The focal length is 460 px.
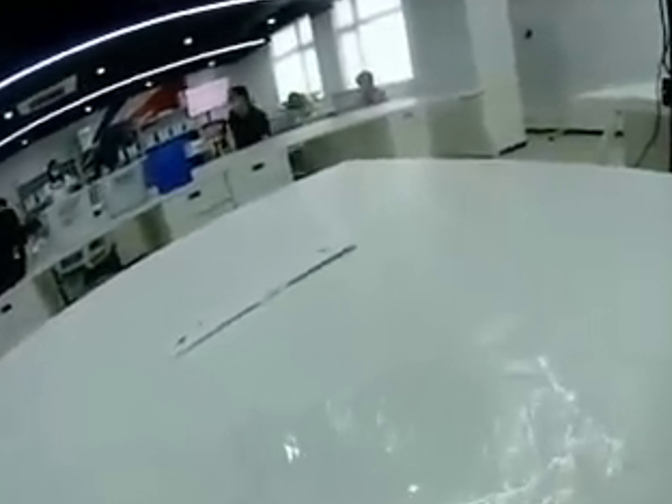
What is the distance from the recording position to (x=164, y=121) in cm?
588.9

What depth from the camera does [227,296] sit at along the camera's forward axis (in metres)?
0.659

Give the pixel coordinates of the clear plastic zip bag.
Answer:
[477, 455]

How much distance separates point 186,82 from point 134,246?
403.7cm

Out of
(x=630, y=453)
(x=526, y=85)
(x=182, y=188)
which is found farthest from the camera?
(x=526, y=85)

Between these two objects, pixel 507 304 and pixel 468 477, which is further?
pixel 507 304

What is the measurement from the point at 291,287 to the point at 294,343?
14.9 centimetres

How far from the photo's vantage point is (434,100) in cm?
377.3

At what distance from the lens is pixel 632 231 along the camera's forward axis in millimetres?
474

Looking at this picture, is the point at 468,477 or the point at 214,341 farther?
the point at 214,341

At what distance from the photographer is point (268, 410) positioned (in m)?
0.376

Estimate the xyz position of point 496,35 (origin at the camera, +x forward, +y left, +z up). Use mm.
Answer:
(4197, -1460, 2313)

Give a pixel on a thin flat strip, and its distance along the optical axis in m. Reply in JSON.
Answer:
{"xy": [263, 300], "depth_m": 0.601}

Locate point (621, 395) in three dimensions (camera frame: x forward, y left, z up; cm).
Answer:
(25.2, -18.9, -9.4)

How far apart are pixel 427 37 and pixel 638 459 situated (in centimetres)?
498.3

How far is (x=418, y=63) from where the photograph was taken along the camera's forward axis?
15.445 ft

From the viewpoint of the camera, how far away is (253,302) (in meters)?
0.604

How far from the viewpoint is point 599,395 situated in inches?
10.26

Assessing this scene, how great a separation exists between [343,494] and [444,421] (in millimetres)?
88
